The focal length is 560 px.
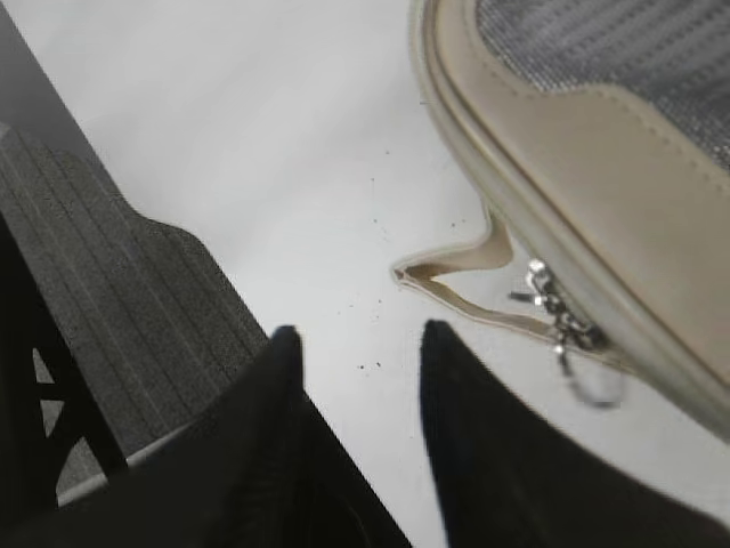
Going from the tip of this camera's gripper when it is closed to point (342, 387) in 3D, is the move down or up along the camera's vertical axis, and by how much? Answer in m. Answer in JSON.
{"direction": "down", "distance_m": 0.038}

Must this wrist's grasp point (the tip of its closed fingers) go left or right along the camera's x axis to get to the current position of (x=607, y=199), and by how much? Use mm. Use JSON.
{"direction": "right", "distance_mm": 51}

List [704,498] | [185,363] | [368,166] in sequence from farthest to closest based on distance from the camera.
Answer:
[185,363] → [368,166] → [704,498]

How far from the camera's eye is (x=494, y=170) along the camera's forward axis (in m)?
0.132

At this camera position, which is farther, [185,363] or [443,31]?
[185,363]

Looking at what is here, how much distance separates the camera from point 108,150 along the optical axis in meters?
0.358

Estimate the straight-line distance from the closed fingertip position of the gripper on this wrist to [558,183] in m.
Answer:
0.059

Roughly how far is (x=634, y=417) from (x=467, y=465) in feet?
0.576

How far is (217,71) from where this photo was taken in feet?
1.109

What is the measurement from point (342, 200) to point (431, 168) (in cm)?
4.8

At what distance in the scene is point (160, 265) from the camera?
3.960ft

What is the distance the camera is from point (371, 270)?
0.268m

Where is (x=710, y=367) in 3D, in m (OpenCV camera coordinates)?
(0.063, 0.021, 0.104)

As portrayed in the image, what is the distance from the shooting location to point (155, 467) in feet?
0.233

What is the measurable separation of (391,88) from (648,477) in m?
0.207

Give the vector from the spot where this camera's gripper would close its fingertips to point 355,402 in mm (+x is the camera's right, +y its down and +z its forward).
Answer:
(-4, 44, 138)

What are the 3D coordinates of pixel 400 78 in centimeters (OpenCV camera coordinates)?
(1.7, -8.9, 28.6)

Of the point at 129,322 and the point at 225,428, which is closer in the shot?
the point at 225,428

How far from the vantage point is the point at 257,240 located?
30.0 cm

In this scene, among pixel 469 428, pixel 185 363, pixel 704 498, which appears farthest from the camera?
pixel 185 363

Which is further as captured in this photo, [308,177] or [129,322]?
[129,322]

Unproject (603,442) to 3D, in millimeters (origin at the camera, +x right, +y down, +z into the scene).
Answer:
(92, 74, 220)

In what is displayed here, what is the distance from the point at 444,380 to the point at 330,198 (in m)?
0.202

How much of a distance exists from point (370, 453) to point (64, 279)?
1268mm

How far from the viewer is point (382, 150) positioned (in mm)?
279

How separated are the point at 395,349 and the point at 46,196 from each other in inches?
54.14

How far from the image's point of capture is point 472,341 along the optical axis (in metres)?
0.244
